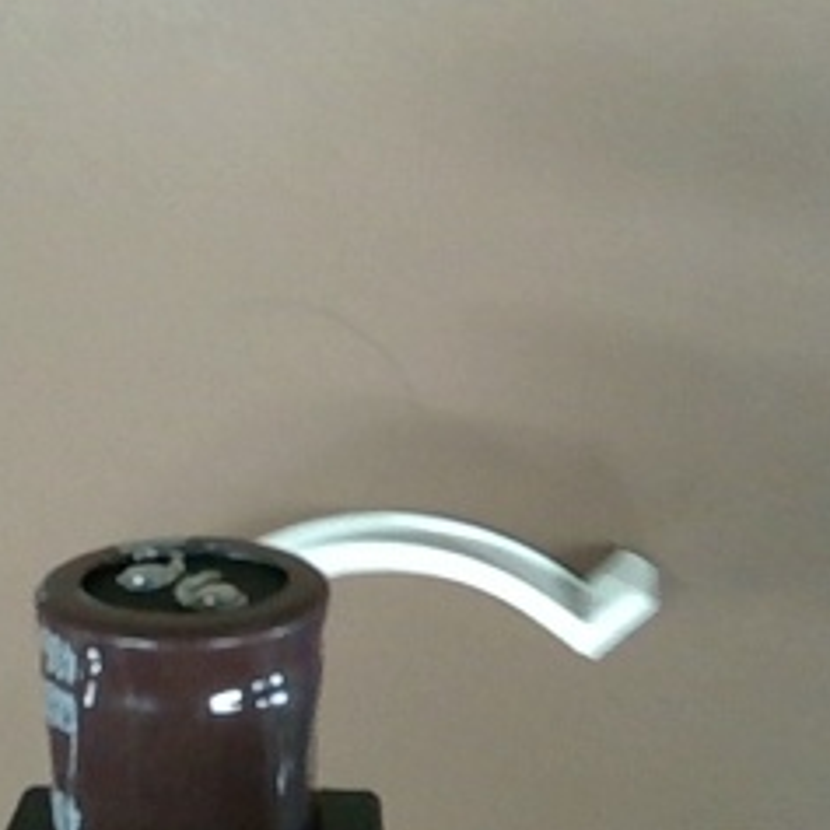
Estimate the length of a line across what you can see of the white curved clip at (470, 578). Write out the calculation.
Physical span ~ 11.3 cm
Opposite edges: (263, 541), (656, 612)
Apparent span = sqrt((656 - 263)**2 + (612 - 541)**2) = 399 px
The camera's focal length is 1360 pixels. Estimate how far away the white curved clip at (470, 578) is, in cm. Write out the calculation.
Depth = focal length * physical span / apparent span = 1360 * 11.3 / 399 = 38.5 cm
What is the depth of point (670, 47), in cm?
35.6
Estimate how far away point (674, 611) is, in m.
0.398
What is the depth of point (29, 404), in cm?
40.7
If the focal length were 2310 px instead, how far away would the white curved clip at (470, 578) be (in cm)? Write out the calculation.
Depth = focal length * physical span / apparent span = 2310 * 11.3 / 399 = 65.4 cm
